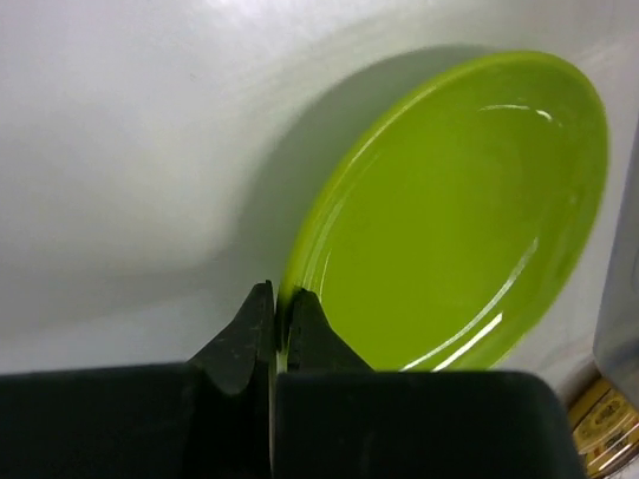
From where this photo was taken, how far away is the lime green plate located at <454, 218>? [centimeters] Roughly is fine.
Roughly 18cm.

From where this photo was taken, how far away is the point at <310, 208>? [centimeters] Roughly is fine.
Roughly 16cm.

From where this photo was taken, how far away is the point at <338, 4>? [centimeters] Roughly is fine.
Roughly 13cm.

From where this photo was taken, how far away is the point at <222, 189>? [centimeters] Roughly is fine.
Roughly 14cm.

